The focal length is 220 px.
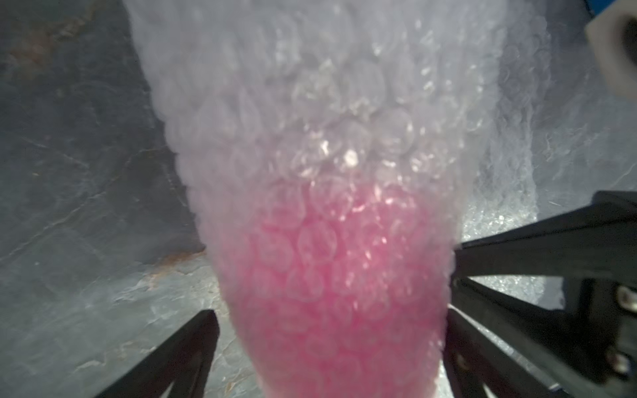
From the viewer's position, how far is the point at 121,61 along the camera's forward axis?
9.7cm

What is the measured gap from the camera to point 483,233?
18.2 centimetres

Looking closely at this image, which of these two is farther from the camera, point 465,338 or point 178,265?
point 178,265

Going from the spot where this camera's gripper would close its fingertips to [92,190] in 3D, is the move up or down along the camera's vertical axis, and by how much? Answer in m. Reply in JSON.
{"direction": "up", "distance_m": 0.053}

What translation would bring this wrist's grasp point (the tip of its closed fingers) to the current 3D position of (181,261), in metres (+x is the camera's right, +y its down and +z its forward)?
(-0.076, -0.017, 0.026)

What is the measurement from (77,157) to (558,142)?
0.319m

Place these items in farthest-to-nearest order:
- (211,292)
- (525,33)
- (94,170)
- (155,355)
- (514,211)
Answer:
(514,211), (525,33), (211,292), (94,170), (155,355)

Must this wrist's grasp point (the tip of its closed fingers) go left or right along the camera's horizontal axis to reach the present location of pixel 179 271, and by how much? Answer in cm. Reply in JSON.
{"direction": "left", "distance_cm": 7.7}

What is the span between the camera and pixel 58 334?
11.1cm

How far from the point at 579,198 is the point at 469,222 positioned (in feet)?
0.434

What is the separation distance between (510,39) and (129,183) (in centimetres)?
24.4

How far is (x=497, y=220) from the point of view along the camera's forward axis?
18.3cm

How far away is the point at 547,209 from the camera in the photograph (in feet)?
0.653

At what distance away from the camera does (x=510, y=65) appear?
156 millimetres

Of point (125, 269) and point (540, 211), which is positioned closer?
point (125, 269)

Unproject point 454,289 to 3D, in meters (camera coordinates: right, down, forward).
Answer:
(0.060, 0.040, 0.101)

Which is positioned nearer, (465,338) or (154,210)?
(465,338)

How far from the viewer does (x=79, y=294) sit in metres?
0.110

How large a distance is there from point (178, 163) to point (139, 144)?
18 mm

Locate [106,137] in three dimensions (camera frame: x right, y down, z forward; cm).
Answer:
(-9.8, -2.5, 10.1)

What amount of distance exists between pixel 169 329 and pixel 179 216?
0.206 ft

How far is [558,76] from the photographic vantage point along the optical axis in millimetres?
171

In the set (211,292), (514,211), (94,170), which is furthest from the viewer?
(514,211)

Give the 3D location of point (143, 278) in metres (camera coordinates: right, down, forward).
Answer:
(-0.094, 0.040, 0.117)

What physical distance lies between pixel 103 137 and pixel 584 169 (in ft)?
1.160

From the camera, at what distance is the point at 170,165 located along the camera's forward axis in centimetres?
11.0

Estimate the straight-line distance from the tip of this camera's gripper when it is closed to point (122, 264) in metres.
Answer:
0.104
